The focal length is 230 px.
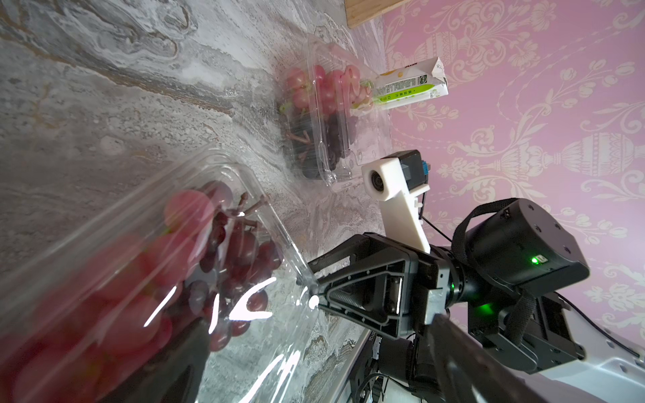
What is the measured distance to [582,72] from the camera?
17.76 inches

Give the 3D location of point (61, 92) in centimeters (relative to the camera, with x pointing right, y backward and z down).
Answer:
(-12.9, -11.3, -5.0)

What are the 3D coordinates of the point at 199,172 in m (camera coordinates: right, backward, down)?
(-0.090, -0.170, -0.018)

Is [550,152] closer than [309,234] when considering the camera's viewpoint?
No

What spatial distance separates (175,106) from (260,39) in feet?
0.388

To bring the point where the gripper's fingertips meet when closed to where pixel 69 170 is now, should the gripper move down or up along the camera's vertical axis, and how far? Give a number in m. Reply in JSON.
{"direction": "up", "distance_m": 0.064}

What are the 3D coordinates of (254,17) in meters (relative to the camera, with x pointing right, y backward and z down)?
(-0.064, -0.218, -0.164)

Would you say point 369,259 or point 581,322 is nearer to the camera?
point 369,259

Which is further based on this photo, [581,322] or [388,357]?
[388,357]

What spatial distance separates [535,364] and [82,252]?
0.325 meters

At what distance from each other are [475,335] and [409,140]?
52.6 centimetres

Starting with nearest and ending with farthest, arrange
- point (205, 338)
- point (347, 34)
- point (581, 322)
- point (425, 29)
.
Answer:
point (205, 338) → point (581, 322) → point (347, 34) → point (425, 29)

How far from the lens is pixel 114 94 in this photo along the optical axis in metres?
0.130

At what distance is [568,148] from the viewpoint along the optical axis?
480 millimetres

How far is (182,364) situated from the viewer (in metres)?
0.078

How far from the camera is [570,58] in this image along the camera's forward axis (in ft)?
1.495

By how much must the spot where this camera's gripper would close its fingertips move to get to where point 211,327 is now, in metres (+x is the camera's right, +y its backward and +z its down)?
(-0.055, -0.018, 0.010)

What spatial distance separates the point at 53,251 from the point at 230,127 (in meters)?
0.127

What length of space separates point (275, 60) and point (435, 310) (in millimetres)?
264

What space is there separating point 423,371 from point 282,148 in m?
0.386

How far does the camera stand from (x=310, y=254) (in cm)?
28.3

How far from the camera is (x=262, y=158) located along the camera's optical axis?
22.2 centimetres

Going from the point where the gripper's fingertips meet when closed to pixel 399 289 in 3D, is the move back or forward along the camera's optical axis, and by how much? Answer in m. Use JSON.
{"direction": "forward", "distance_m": 0.078}

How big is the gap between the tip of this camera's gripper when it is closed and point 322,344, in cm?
24.0

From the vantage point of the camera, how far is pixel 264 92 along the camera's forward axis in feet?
0.744

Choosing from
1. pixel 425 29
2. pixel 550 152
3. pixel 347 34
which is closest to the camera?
pixel 347 34

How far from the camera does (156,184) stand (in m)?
0.146
